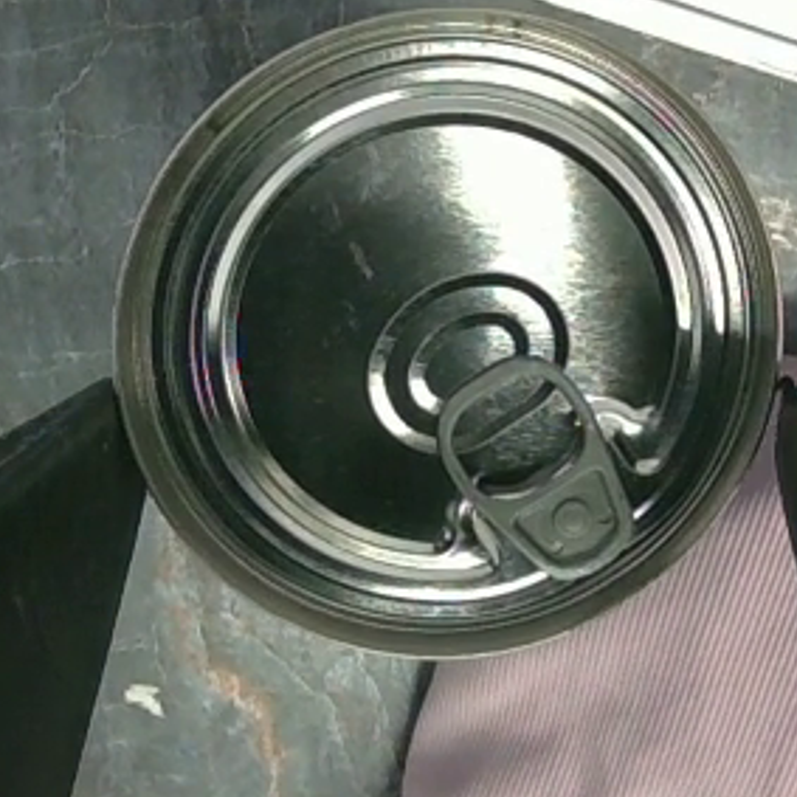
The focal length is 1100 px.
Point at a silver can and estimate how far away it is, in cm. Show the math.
Position in the image: (452, 297)
Opposite edges: (116, 333), (778, 333)
Size in the image = 778 - 116 = 662 px
Physical size ≈ 8.4 cm
Distance from the camera = focal length * physical size / size in the image = 1100 * 8.4 / 662 = 14.0 cm
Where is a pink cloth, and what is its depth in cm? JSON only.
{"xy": [632, 781], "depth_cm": 23.6}
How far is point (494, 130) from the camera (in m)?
0.134
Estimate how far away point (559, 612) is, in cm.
14.6
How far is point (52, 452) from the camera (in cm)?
11.7
